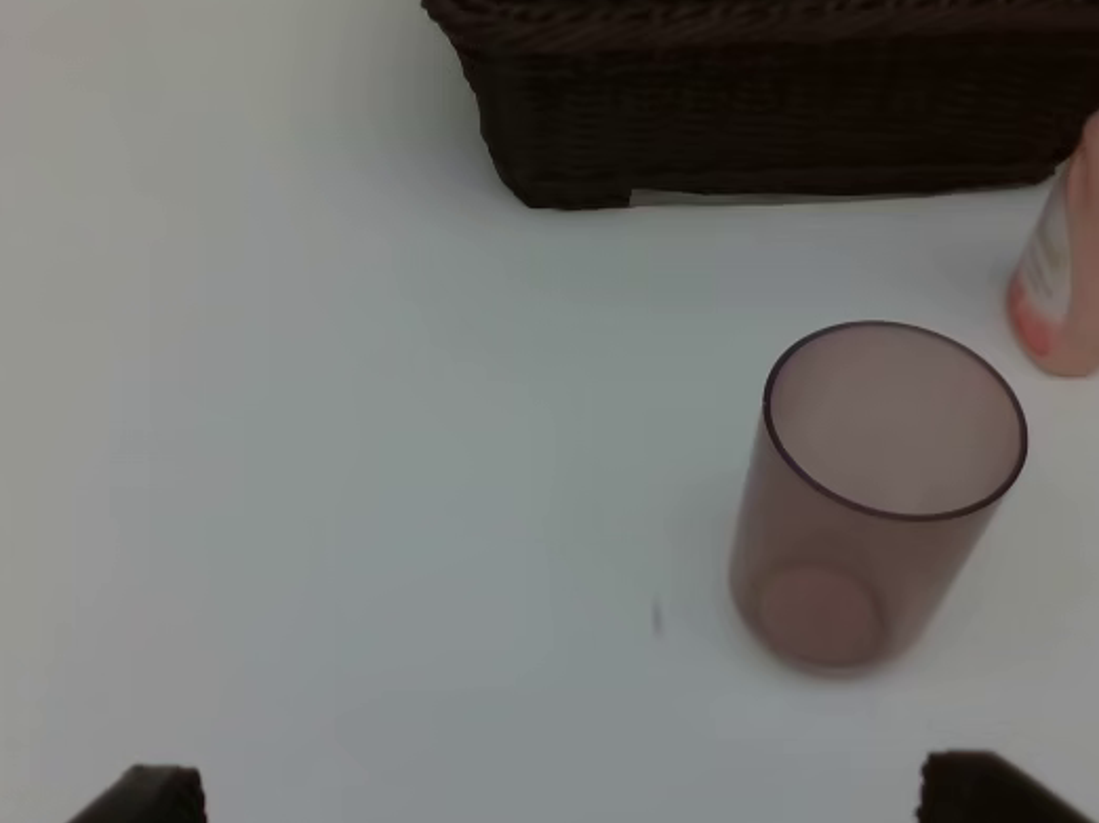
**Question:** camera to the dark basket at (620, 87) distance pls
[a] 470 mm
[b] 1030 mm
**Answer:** a

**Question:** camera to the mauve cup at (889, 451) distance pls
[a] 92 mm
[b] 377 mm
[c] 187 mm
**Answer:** b

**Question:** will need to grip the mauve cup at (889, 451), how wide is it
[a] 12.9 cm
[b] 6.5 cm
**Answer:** b

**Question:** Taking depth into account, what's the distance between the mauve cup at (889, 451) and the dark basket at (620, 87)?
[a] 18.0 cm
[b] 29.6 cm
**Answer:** a

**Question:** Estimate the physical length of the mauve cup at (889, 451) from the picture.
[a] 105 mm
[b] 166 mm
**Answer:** a

